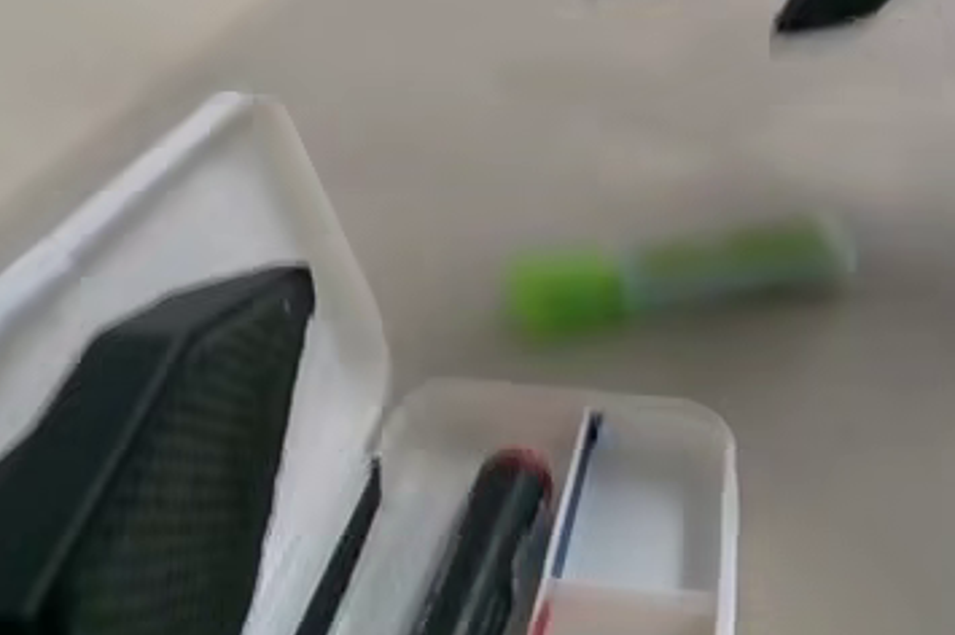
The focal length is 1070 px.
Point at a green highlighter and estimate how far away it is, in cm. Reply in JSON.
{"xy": [563, 294], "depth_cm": 31.4}
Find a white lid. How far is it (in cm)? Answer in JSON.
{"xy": [224, 200], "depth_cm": 23.4}
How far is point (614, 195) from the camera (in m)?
0.392
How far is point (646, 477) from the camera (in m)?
0.261
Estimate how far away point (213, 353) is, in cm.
7.9
